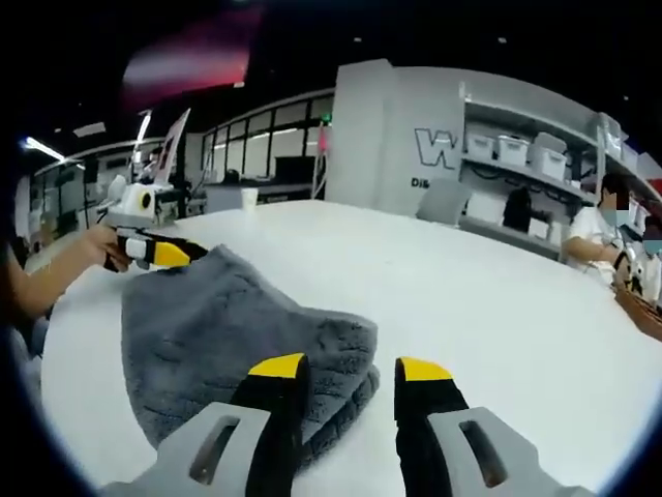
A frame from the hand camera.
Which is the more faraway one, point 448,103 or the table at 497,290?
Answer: point 448,103
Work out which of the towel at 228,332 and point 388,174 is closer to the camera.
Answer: the towel at 228,332
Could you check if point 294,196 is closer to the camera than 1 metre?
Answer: no
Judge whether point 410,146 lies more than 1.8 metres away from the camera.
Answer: yes
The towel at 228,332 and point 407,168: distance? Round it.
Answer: 2.7 metres
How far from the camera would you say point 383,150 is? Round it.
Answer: 2.4 metres
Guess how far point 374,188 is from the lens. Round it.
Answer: 2.5 metres
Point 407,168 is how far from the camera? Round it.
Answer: 2.4 metres
